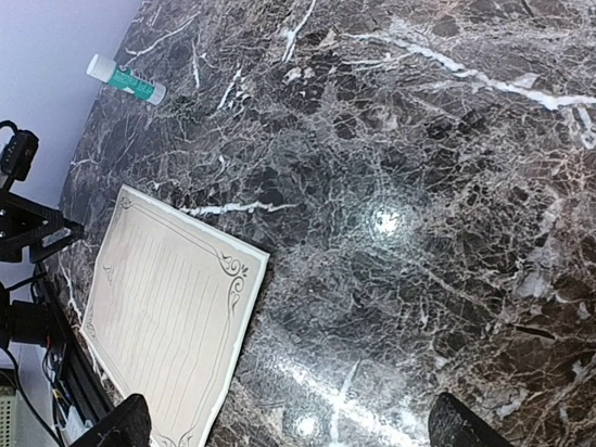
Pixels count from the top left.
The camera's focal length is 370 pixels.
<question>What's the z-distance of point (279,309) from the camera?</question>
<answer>20.9 cm</answer>
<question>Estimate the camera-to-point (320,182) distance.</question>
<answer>21.2 cm</answer>
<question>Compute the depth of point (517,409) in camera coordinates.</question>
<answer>12.0 cm</answer>
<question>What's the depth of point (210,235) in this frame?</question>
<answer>26.2 cm</answer>
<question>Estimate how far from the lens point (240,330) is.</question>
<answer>22.2 cm</answer>
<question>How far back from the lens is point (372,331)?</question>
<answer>17.1 cm</answer>
